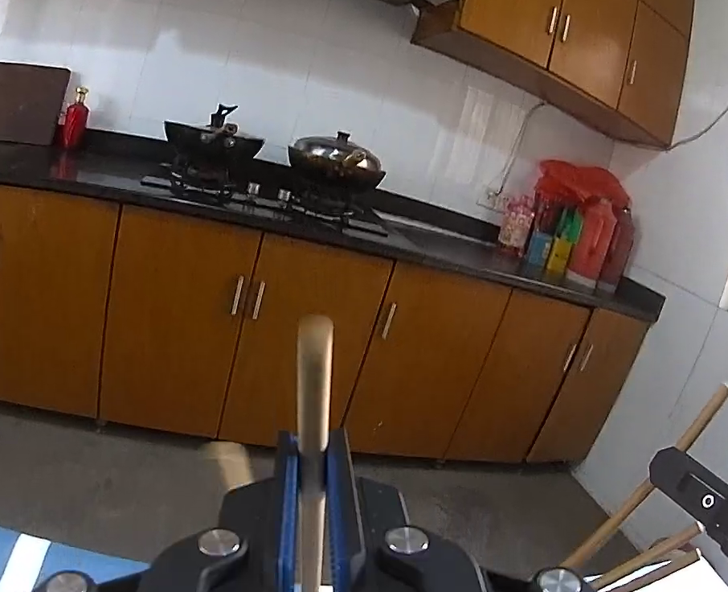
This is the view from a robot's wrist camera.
I'd like the distance from the camera to the smooth pale wooden chopstick at column 313, row 411. Measure in meters. Roughly is fine. Reply in plain English.
The camera is separated from the smooth pale wooden chopstick at column 313, row 411 by 0.1 m.
Can you measure pixel column 653, row 115 to the smooth pale wooden chopstick at column 313, row 411? Measure in meters. Roughly is fine. Reply in plain English.
The Euclidean distance from pixel column 653, row 115 to the smooth pale wooden chopstick at column 313, row 411 measures 2.1 m.
please estimate depth for pixel column 120, row 249
Measure in meters. Roughly is fine. Reply in plain English.
From the viewpoint of this photo, pixel column 120, row 249 is 1.1 m away.
What distance separates pixel column 622, row 15 from the camera? Measure in meters. Roughly is fine. Reply in plain English.
In camera coordinates, pixel column 622, row 15 has a depth of 1.5 m.
Please compute the straight-line distance between pixel column 419, row 300 and pixel column 6, row 292. Measure in meters. Roughly is fine. Reply in plain English.
The Euclidean distance from pixel column 419, row 300 to pixel column 6, row 292 measures 1.2 m.
Is it the case that pixel column 419, row 300 is closer to the camera than pixel column 41, row 543? (Y/N)
N
Can you see whether pixel column 6, row 292 or pixel column 637, row 182 is farther from the camera? Reply in plain English.
For pixel column 6, row 292 versus pixel column 637, row 182, the deeper object is pixel column 637, row 182.
